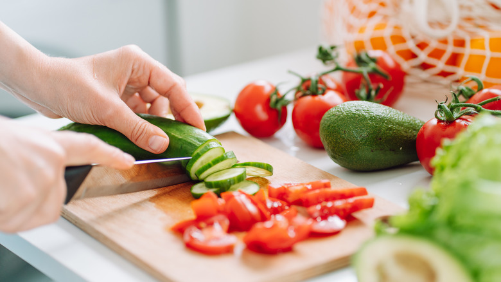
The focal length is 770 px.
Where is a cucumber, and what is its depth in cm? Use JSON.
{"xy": [171, 127], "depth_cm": 76.3}
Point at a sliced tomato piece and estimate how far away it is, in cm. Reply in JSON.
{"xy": [329, 195], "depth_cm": 66.5}
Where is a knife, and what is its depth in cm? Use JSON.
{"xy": [123, 178], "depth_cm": 69.5}
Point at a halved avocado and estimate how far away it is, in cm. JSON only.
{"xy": [212, 109], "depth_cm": 86.1}
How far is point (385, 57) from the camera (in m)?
0.911
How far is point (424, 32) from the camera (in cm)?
87.3
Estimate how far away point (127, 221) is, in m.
0.655
